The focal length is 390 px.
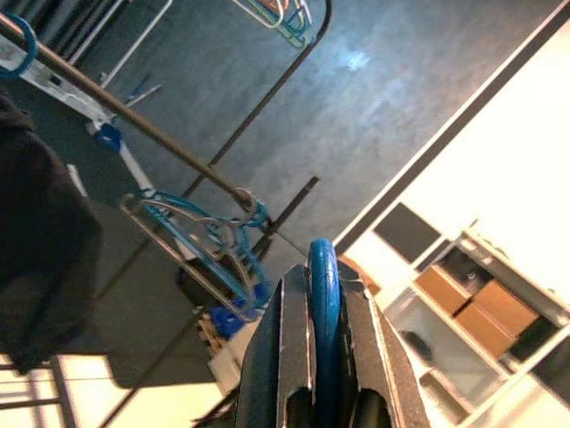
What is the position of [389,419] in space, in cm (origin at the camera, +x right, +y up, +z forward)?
(1.8, -3.6, 6.6)

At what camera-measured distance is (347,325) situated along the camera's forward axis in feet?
0.255

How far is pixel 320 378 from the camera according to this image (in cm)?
7.5

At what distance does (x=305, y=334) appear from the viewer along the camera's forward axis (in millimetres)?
75

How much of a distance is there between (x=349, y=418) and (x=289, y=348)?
1.7 centimetres

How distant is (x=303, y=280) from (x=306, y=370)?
0.029 m

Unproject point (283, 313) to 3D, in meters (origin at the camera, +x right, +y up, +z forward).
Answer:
(0.000, -0.021, 0.082)

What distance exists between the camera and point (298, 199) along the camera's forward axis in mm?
853

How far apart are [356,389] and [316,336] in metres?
0.015

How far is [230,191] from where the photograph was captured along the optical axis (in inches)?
24.22

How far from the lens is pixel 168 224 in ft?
2.333

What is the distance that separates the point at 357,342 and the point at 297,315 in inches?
0.55

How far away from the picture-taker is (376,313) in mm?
83

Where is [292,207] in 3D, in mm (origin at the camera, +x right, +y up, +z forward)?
(16, 15, 858)

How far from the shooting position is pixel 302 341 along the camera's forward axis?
74mm

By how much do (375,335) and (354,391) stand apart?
0.013 m

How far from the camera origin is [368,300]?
3.41 inches
